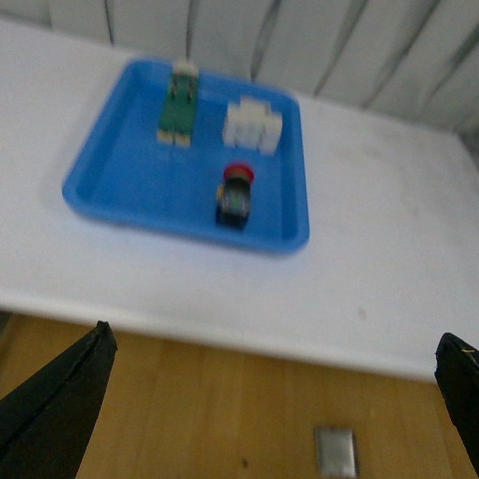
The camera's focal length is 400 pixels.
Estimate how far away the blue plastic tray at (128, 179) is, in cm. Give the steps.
Actual size ≈ 25.9 cm
Edge pixels: (91, 133), (303, 173)
Size in pixels = √((303 − 91)² + (173 − 133)²) = 216 px
Depth = focal length × actual size / size in pixels = 400 × 25.9 / 216 = 48.0 cm
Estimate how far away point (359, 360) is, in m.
0.394
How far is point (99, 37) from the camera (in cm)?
64.6
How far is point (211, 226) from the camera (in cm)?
45.5
